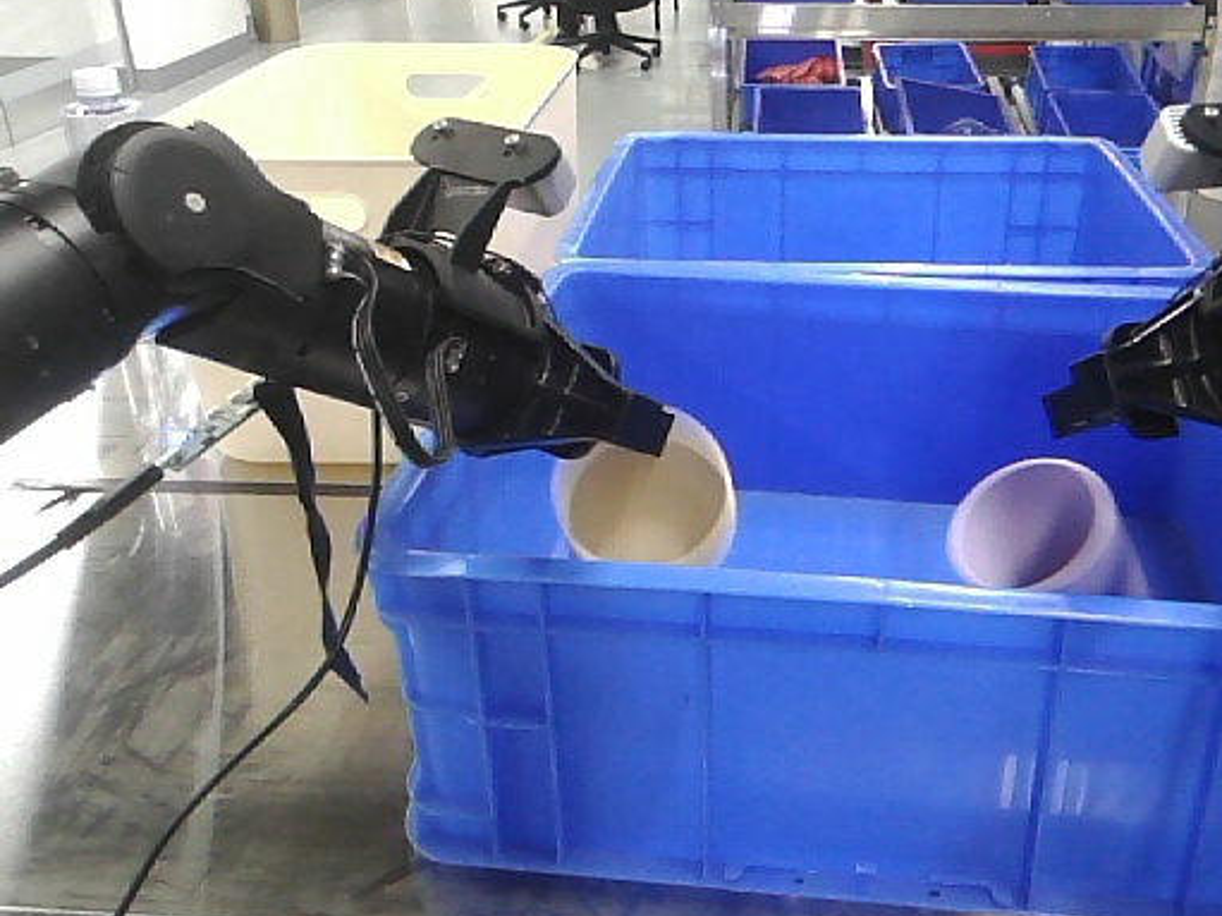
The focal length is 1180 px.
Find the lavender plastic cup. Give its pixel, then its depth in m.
(1017, 517), 0.606 m
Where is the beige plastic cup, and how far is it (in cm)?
(646, 508), 60.1 cm
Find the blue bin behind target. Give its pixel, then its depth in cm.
(658, 197), 105.3 cm
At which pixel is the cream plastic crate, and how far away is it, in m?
(338, 120), 1.083 m
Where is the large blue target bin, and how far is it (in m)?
(821, 721), 0.484 m
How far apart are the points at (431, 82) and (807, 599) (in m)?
0.78
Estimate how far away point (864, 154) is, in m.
1.03
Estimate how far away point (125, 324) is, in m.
0.32
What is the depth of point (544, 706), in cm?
49.3
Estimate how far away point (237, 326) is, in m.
0.36
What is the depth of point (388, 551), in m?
0.47
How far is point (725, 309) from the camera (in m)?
0.74
